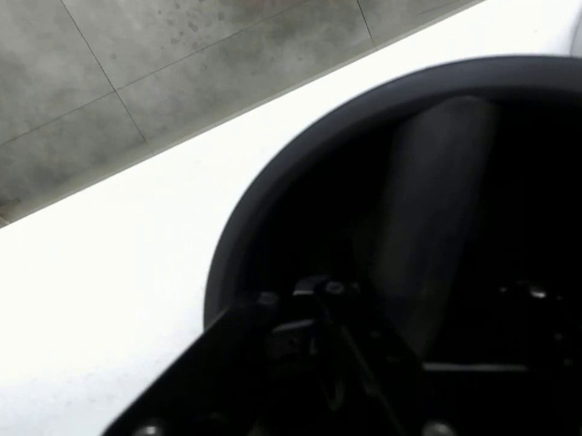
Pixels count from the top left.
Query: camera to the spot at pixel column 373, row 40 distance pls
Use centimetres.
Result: Maybe 104.5 cm.
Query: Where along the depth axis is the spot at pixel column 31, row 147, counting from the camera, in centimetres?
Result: It's roughly 113.5 cm from the lens.
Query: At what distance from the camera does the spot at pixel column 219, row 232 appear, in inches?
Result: 10.7 in, roughly.
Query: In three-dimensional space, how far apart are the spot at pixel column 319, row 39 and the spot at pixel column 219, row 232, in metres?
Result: 0.893 m or so.
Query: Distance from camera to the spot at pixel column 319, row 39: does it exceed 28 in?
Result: Yes
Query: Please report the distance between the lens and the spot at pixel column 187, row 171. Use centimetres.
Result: The camera is 25.9 cm from the spot at pixel column 187, row 171.
